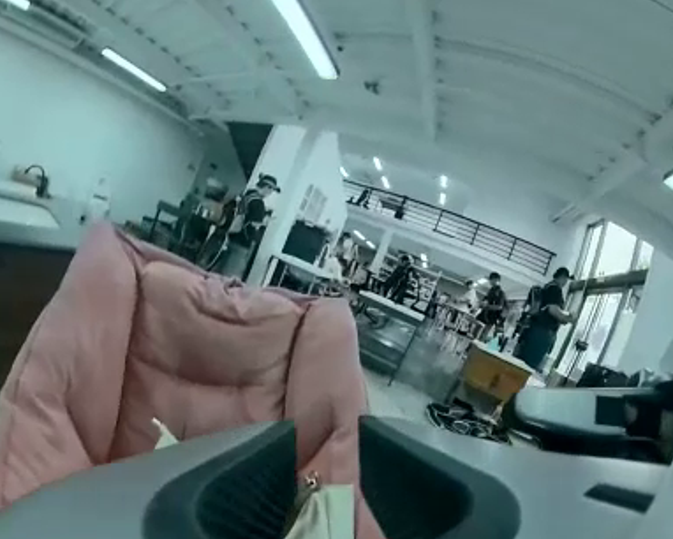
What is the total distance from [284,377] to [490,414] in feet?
8.487

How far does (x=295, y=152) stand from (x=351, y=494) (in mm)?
3911

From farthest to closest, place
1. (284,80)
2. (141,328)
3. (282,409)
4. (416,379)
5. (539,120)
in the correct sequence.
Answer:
1. (284,80)
2. (416,379)
3. (539,120)
4. (282,409)
5. (141,328)

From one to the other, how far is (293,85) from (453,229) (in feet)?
13.081

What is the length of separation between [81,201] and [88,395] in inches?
198.73

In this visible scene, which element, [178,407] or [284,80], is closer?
[178,407]

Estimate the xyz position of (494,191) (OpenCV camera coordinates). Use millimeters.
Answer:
(3037, -1545, 4701)

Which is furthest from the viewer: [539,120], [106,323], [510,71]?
[539,120]

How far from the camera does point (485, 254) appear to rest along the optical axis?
5.120 metres

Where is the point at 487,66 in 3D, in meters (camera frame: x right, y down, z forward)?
(1.208, -1.642, 1.719)

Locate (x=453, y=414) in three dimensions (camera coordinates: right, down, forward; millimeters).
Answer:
(1086, 1308, 2120)

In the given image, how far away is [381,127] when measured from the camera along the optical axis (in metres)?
3.107

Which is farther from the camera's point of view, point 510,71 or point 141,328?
point 510,71

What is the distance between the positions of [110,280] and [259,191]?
254.9cm

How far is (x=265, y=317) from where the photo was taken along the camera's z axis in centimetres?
55.5

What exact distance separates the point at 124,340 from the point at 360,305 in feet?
8.914

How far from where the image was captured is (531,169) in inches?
99.21

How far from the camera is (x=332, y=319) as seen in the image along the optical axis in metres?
0.636

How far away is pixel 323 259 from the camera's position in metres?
3.499

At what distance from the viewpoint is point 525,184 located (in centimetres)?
254.4

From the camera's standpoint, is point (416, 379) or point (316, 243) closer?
point (416, 379)

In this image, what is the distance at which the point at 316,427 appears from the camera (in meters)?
0.489

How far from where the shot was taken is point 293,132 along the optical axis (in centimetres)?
372.9
